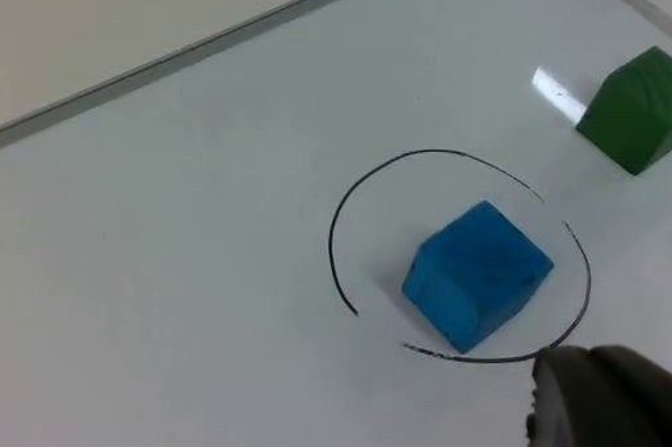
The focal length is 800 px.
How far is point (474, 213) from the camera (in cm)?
41.6
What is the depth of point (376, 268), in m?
0.454
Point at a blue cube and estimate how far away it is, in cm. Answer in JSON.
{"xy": [474, 274], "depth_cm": 39.5}
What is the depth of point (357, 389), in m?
0.410
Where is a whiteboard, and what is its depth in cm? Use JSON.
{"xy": [101, 302], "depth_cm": 43.1}
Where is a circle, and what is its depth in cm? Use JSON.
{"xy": [421, 189], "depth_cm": 48.9}
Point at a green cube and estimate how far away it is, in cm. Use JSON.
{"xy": [635, 118], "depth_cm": 48.4}
